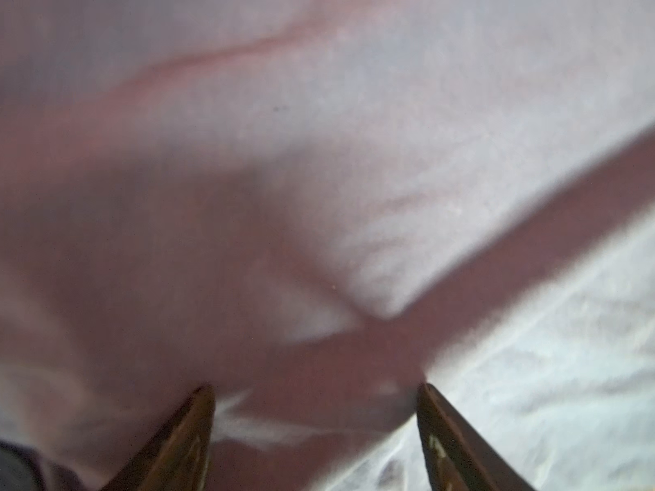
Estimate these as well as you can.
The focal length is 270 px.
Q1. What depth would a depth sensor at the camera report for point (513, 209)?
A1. The depth is 4.1 inches.

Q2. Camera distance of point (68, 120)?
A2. 2.6 inches from the camera.

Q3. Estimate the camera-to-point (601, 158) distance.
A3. Point (601, 158) sits about 4.3 inches away.

